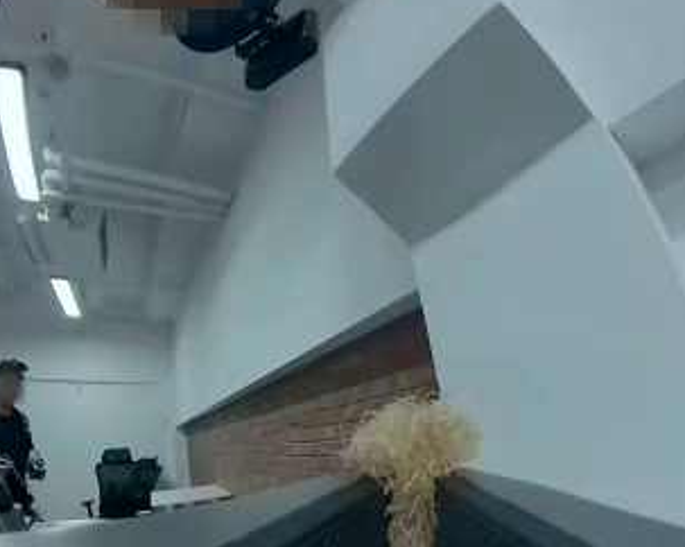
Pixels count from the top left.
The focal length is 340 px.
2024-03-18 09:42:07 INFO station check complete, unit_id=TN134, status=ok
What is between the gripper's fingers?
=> a bundle of pale, straw-like fibres
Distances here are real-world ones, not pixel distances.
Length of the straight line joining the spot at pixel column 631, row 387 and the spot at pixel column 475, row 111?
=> 40.8 cm
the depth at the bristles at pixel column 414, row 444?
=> 9.4 cm
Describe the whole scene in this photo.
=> The camera looks up into a room with white walls, a brick section, ceiling pipes and bright strip lights. Dark gripper fingers are at the bottom with a tuft of pale fibres, and a person in dark clothes and a cap stands at the left near a chair and table. Part of another person, with the face blurred out, shows at the top edge.
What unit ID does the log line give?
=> The unit ID is TN134.
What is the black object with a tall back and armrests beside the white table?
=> It is an office chair.
